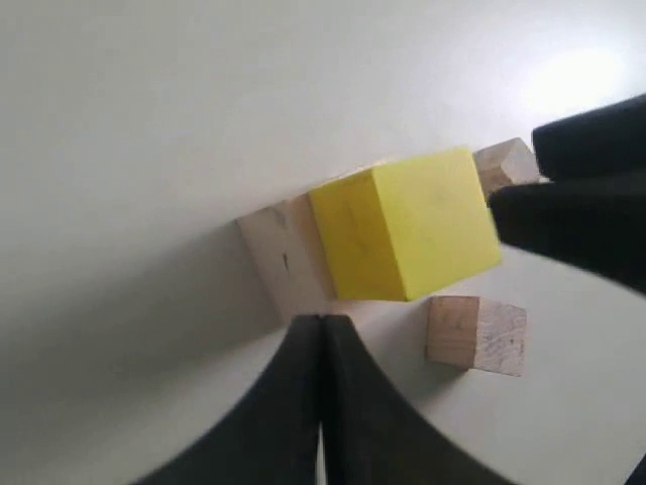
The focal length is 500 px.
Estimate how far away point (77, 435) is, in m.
0.27
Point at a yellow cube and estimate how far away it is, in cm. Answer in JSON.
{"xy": [407, 229], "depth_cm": 21.6}
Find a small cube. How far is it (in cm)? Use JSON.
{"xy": [476, 332], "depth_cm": 34.6}
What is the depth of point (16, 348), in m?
0.26
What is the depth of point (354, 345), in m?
0.10
